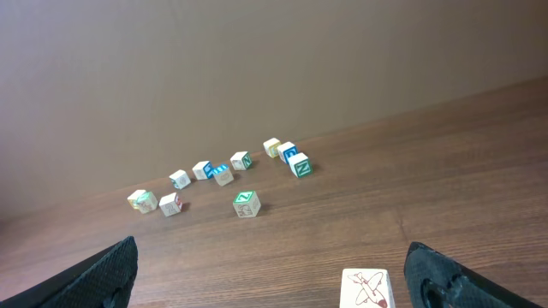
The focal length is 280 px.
Tell me the distance from the viewpoint to point x=233, y=246.
1) 12 centimetres
2) 39 centimetres
3) 22 centimetres
4) 70 centimetres
-> 2)
the depth at point x=337, y=291?
1) 4 centimetres
2) 8 centimetres
3) 28 centimetres
4) 15 centimetres
-> 3)
Not the pixel distance, the real one: how far is point x=531, y=20 from point x=455, y=221?
1) 184 centimetres
2) 91 centimetres
3) 370 centimetres
4) 45 centimetres
-> 4)
Give me the depth of point x=455, y=221.
1) 31 centimetres
2) 7 centimetres
3) 18 centimetres
4) 11 centimetres
-> 1)
Of point x=505, y=186 and point x=395, y=30, is the latter farther from the camera?
1) Yes
2) No
-> 1)
